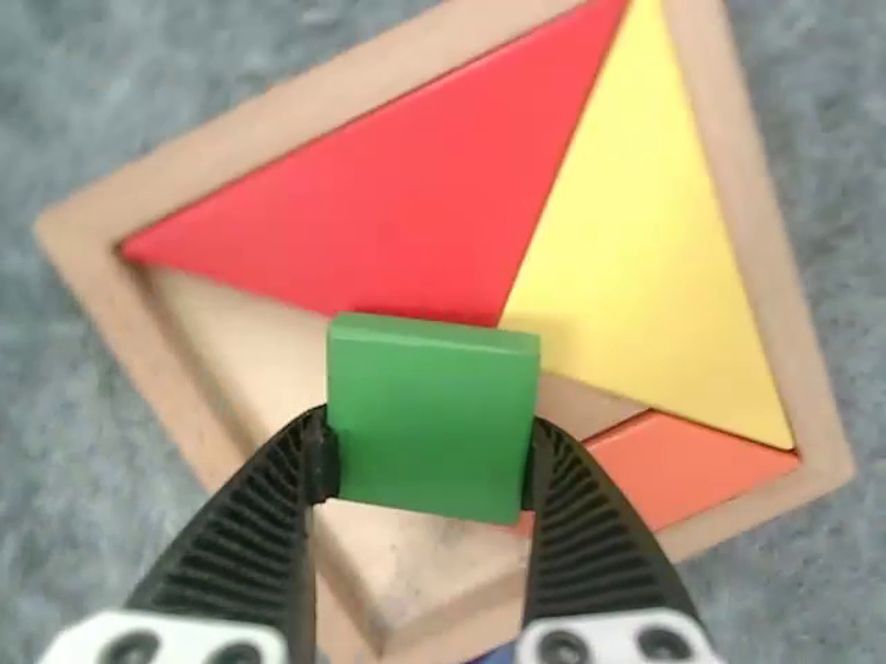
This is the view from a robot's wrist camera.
Operator: Teleop here, how wide is the green square so I can set the jaws? A rough figure will do.
Robot: approximately 4 cm
Operator: Checking: how far is the red triangle @ x=404, y=213 from my camera right now? A rough figure will do.
Robot: approximately 11 cm
Operator: How far does the camera sit from the yellow triangle @ x=629, y=289? A rough figure will do.
Robot: approximately 12 cm
